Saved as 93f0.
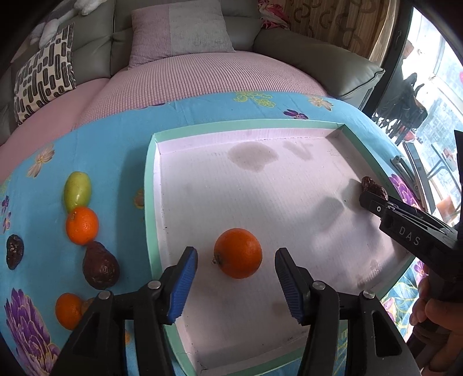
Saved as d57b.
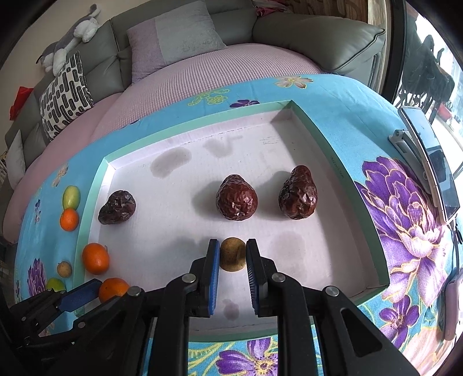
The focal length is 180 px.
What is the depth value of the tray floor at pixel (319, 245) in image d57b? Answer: around 5.1 in
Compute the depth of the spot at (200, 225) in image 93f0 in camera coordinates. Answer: around 6.0 in
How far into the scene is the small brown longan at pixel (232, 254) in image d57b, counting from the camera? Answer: around 4.9 in
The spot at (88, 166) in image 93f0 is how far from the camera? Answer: around 6.9 in
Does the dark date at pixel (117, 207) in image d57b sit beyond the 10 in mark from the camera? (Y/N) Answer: N
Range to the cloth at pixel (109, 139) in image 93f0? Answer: around 8.0 in
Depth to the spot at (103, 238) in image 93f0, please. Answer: around 5.3 in
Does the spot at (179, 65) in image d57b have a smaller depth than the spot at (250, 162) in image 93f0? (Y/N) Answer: N
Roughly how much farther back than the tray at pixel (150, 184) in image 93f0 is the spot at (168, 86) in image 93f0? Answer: around 6.6 in
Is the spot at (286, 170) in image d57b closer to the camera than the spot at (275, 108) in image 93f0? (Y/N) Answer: Y
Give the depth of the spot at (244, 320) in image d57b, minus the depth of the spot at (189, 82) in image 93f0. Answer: -8.2 in
